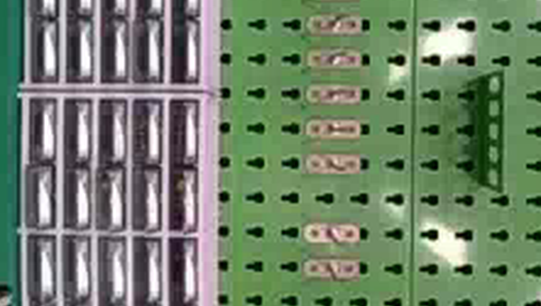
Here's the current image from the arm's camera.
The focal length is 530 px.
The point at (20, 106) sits 61.5 cm from the camera.
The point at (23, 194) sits 61.7 cm from the camera.
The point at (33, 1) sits 60.4 cm from the camera.
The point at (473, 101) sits 76.0 cm from the camera.
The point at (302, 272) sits 77.4 cm from the camera.
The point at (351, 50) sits 75.6 cm from the camera.
